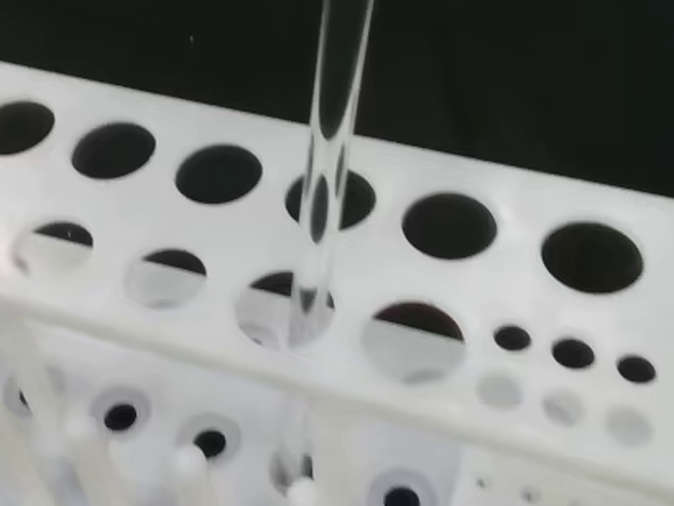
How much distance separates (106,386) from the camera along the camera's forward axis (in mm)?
300

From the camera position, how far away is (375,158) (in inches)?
9.48

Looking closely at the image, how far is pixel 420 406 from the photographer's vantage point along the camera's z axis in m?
0.201

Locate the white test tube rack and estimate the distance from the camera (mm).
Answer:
(152, 321), 214 mm

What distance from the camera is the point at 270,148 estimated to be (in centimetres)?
24.4

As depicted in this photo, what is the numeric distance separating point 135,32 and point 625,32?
7.64 inches

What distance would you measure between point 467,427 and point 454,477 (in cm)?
8.4

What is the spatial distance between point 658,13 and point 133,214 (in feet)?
0.851

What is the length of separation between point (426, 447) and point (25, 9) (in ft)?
0.842

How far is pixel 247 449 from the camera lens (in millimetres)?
287

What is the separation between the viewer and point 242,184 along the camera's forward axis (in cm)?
34.7

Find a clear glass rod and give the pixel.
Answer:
(334, 105)

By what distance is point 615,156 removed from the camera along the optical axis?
0.360m

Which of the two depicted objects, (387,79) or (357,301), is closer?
(357,301)

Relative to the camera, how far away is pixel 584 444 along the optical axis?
19.7cm

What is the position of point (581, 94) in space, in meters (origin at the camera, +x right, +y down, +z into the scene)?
(0.090, -0.059, 0.379)

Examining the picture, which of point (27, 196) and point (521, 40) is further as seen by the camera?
point (521, 40)

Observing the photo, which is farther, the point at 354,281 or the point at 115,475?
the point at 115,475

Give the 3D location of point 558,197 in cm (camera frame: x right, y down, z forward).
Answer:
(5.0, -1.3, 23.2)
